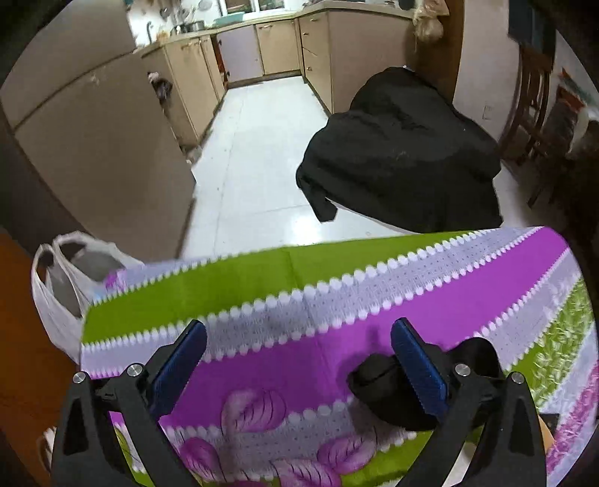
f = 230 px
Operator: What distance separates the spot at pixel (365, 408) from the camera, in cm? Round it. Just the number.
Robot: 11
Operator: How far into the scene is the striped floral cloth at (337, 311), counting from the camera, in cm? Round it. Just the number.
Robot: 15
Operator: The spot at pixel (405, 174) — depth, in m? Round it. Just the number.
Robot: 0.66
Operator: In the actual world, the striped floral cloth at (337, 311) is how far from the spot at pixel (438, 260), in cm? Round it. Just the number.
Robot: 9
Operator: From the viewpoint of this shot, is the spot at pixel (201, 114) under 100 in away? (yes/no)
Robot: yes
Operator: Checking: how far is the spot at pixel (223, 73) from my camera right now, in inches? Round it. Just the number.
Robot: 71
